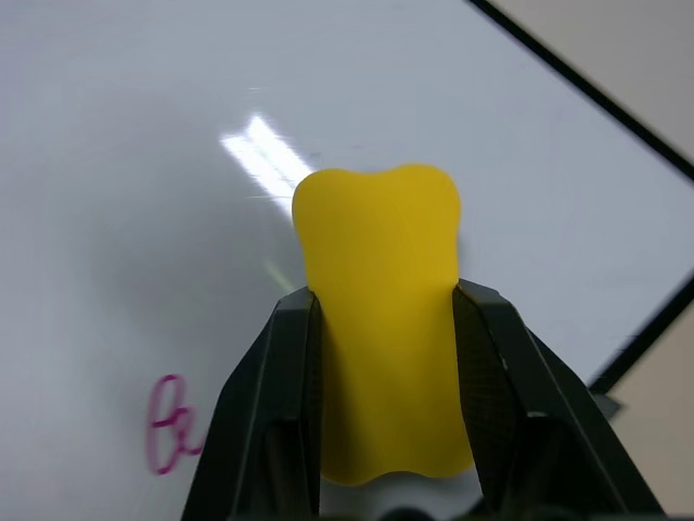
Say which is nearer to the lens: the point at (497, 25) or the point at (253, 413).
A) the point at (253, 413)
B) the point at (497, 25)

A) the point at (253, 413)

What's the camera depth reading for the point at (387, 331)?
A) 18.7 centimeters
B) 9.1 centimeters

B) 9.1 centimeters

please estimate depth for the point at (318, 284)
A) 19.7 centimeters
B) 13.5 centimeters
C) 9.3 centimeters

C) 9.3 centimeters

